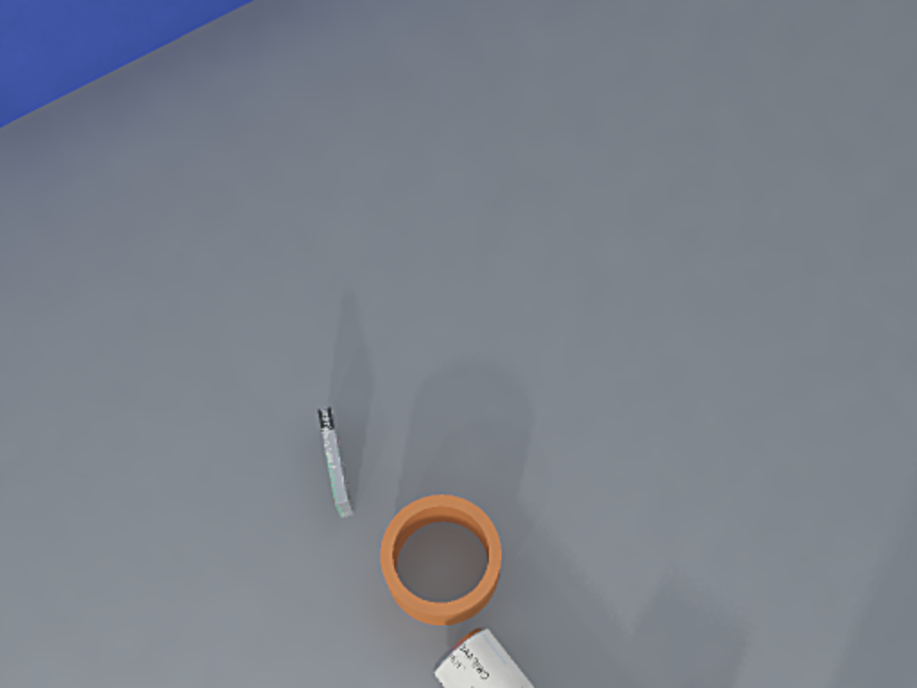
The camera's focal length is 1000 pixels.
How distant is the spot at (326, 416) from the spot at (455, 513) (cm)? 13.5 centimeters.
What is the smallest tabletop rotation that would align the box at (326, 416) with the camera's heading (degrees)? 11 degrees.
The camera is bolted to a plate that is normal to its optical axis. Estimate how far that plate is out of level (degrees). 25 degrees.
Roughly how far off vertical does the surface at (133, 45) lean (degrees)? 0 degrees.
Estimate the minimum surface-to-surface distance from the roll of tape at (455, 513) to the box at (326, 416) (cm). 4.0 centimeters.
